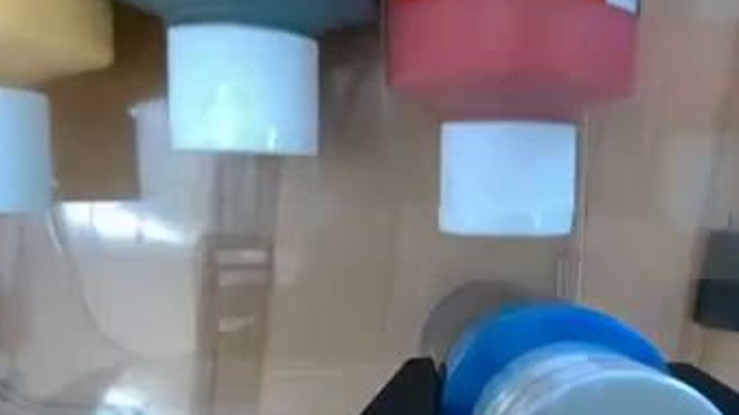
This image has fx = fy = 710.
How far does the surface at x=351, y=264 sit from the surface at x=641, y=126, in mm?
~80 millimeters
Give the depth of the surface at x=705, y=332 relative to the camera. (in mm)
~174 millimeters
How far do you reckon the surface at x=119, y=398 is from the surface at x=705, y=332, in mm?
~147 millimeters
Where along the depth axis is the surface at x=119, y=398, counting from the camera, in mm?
~178 millimeters
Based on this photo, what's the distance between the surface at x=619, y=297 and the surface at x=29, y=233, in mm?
~141 millimeters
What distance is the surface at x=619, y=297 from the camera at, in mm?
~175 millimeters
